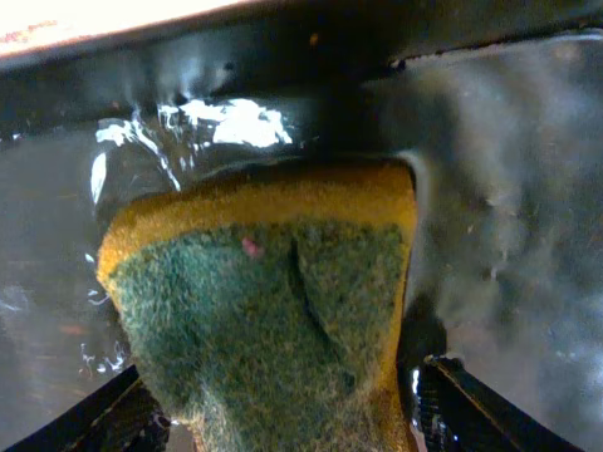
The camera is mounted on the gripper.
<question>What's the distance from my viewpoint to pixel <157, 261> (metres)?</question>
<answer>Approx. 0.066 metres.</answer>
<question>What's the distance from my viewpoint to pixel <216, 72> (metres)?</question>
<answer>Approx. 0.072 metres.</answer>
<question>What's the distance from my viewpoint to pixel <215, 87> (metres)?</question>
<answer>Approx. 0.071 metres.</answer>
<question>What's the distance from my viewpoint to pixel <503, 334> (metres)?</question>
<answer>Approx. 0.088 metres.</answer>
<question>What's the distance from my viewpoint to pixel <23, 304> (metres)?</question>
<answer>Approx. 0.090 metres.</answer>
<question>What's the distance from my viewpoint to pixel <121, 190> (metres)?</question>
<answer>Approx. 0.080 metres.</answer>
